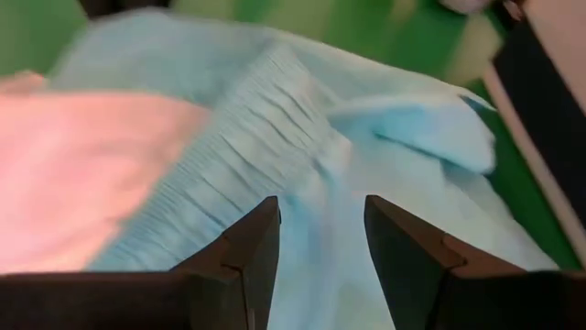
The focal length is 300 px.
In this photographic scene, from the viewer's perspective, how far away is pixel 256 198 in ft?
0.587

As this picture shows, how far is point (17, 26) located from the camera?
25.0 cm

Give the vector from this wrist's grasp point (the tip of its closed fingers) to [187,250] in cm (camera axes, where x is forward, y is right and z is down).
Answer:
(5.5, -6.9, 2.9)

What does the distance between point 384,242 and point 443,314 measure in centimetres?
2.9

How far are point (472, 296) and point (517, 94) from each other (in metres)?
0.360

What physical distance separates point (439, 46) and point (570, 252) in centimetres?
27.8

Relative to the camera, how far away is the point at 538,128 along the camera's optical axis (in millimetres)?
301

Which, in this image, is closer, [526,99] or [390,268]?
[390,268]

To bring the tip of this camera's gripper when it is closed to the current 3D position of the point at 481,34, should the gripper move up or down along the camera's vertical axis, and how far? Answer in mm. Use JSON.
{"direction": "up", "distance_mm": 214}

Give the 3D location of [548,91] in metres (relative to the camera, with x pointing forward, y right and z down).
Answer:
(0.283, 0.246, -0.071)

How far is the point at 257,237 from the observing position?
0.073m

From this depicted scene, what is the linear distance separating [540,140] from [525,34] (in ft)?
0.368

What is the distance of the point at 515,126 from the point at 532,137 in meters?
0.025

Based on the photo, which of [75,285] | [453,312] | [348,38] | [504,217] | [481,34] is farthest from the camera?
[481,34]

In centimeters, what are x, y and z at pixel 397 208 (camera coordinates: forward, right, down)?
(9.2, 3.3, 1.3)

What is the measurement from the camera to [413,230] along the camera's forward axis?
0.076 m

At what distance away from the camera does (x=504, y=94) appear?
34.3cm

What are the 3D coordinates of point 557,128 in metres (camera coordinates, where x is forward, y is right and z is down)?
(0.280, 0.252, -0.034)

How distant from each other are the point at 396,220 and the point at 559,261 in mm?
307

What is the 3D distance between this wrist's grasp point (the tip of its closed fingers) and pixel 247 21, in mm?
285

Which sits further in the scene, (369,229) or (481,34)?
(481,34)

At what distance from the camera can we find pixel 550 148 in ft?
0.954

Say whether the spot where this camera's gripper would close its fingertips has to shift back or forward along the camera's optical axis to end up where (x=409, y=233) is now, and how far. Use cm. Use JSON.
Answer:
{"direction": "back", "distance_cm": 3.4}

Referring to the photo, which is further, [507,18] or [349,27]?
[507,18]

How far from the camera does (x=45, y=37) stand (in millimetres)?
251

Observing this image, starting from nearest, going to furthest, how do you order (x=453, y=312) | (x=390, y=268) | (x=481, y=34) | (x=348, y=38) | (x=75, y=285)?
(x=75, y=285)
(x=453, y=312)
(x=390, y=268)
(x=348, y=38)
(x=481, y=34)

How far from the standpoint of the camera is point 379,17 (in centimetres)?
39.3
